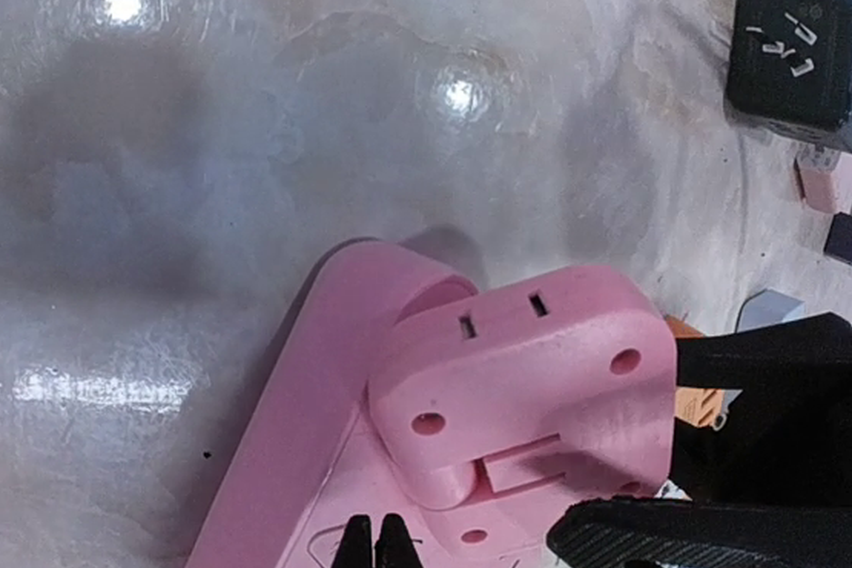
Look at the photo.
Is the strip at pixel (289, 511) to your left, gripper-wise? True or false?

True

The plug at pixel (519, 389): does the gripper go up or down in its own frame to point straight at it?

To aim directly at the plug at pixel (519, 389), the end effector must shift, in its own frame, up.

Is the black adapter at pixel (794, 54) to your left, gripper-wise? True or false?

False

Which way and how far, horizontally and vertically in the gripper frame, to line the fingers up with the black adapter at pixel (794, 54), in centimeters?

The gripper should go 16.1 centimeters to the right and 9.3 centimeters up.

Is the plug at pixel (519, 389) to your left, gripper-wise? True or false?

False

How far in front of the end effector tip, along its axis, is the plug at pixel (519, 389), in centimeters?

The plug at pixel (519, 389) is 0.9 centimeters ahead.

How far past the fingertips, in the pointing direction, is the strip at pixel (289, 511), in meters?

The strip at pixel (289, 511): 0.010 meters.

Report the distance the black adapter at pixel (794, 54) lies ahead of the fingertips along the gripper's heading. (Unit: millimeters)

106 millimeters ahead.

